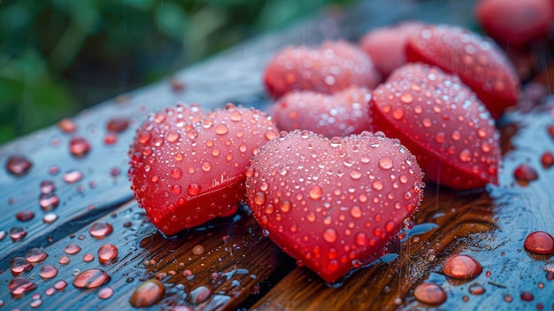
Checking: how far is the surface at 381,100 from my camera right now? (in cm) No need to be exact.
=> 19 cm
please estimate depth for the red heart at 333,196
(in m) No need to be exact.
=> 0.17 m
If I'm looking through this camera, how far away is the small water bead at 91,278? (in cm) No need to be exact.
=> 18 cm
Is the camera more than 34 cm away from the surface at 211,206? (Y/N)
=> N
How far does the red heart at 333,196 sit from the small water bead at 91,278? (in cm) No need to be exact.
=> 6 cm
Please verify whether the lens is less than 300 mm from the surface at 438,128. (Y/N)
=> Y
